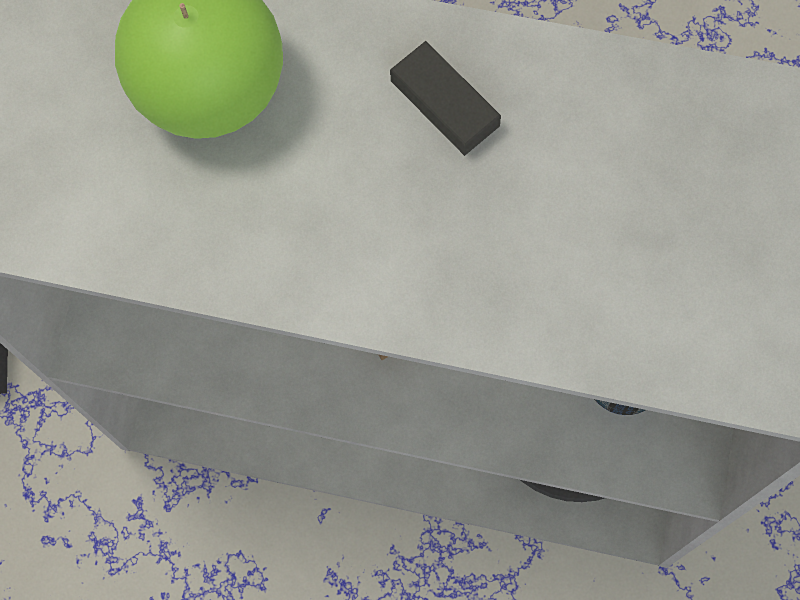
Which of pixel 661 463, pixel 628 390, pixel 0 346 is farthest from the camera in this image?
pixel 0 346

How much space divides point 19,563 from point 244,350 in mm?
365

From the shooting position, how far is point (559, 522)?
45.58 inches

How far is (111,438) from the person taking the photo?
3.758ft

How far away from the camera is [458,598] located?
1.15 metres

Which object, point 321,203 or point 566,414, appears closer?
point 321,203

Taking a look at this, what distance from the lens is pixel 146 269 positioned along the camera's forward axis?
691 mm

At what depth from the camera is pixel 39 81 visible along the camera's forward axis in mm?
724

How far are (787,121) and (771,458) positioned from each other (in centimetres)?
19.5

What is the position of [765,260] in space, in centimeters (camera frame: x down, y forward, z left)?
(-2.0, 68.4, -18.3)

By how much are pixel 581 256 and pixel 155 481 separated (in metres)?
0.61

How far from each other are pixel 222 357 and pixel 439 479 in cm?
30.0

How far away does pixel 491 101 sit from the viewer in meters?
0.71

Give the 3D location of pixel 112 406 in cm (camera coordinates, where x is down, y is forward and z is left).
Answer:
(8.7, 111.3, 23.4)

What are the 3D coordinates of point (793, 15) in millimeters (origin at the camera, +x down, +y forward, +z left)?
(-272, 1303, -376)

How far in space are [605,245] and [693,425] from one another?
0.27 metres

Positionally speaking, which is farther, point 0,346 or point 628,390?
point 0,346

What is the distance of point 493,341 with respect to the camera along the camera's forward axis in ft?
2.21

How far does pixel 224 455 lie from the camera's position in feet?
3.88

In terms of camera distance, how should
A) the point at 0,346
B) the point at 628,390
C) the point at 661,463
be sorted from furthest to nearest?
the point at 0,346 > the point at 661,463 > the point at 628,390

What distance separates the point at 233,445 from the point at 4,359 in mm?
221

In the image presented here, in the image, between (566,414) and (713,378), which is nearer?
(713,378)

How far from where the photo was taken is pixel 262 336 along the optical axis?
94.6cm
